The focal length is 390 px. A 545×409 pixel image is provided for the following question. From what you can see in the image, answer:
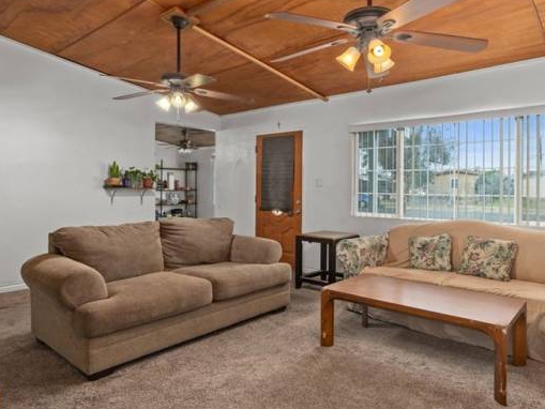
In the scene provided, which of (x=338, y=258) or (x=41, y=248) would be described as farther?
(x=41, y=248)

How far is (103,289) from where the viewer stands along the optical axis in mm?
2679

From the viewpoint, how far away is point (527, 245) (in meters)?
3.27

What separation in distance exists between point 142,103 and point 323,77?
280cm

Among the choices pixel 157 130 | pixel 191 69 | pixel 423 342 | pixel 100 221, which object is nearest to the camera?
pixel 423 342

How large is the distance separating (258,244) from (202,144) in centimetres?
596

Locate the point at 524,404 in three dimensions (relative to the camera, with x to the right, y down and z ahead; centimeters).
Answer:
(141, 112, 213)

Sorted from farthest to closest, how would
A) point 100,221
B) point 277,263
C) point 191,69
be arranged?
point 100,221 > point 191,69 > point 277,263

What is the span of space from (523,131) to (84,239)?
4028mm

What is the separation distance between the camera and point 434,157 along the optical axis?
4264mm

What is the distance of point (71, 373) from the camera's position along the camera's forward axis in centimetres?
266

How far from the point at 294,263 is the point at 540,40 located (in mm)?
3479

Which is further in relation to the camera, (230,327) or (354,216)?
(354,216)

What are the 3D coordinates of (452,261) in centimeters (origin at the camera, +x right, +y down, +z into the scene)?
(173, 55, 363)

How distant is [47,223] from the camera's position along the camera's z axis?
5.04m

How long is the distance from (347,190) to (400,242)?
1235 mm

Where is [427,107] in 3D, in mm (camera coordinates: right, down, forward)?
(1786, -1113, 4275)

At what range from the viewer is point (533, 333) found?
2617 millimetres

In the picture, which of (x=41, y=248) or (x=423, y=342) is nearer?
(x=423, y=342)

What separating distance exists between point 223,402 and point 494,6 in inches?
127

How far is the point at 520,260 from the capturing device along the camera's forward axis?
10.7 ft

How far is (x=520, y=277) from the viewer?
3.23m

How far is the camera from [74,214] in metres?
5.23
